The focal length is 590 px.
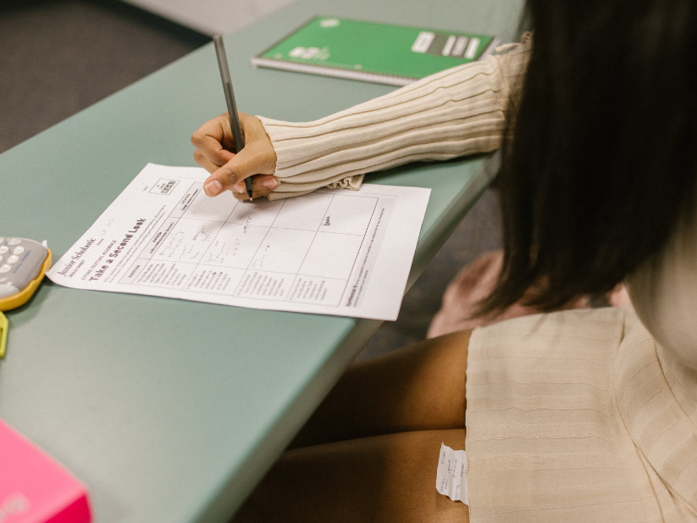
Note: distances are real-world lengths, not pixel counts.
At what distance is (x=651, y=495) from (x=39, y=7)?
3504mm

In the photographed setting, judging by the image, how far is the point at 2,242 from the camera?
50 centimetres

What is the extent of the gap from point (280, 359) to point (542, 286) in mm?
207

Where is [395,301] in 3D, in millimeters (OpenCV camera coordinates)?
(36, 31, 461)

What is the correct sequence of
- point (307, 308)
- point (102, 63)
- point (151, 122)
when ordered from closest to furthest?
point (307, 308) < point (151, 122) < point (102, 63)

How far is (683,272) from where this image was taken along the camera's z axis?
0.39 meters

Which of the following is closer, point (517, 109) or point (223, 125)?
point (517, 109)

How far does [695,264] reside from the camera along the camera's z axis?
14.9 inches

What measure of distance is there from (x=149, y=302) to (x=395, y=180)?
0.89 ft

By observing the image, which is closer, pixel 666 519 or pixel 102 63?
pixel 666 519

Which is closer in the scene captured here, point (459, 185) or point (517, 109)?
point (517, 109)

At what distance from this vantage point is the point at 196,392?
399 millimetres

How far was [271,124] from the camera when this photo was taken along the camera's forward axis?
0.59m

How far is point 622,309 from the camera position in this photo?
660mm

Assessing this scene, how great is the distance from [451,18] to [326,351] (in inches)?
27.0

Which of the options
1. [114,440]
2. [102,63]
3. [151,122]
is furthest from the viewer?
[102,63]

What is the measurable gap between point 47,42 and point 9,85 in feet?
1.39

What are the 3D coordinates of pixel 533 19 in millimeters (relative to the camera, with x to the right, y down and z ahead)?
(112, -146, 357)

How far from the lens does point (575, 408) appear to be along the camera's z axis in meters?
0.56

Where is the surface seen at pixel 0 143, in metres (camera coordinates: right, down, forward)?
(-1.21, -0.41, 2.09)

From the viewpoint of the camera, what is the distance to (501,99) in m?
0.64

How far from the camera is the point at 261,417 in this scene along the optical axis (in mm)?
379

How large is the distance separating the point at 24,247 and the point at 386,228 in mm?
304
